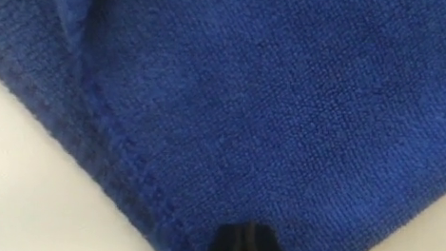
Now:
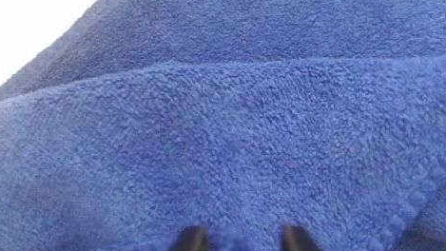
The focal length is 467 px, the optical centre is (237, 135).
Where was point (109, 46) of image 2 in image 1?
out of view
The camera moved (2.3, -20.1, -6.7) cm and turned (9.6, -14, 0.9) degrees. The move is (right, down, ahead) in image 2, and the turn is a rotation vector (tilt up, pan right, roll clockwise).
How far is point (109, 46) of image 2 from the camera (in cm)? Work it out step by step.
Match in image 1: out of view, so can't triangulate
Estimated depth ≈ 16.4 cm
